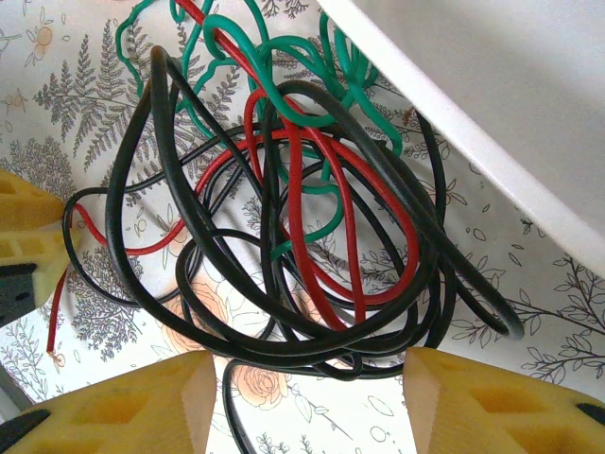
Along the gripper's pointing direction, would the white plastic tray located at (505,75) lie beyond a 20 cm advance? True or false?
false

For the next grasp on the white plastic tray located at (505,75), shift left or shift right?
right

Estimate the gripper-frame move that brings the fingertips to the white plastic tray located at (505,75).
right 6.9 cm; up 6.6 cm; forward 6.7 cm

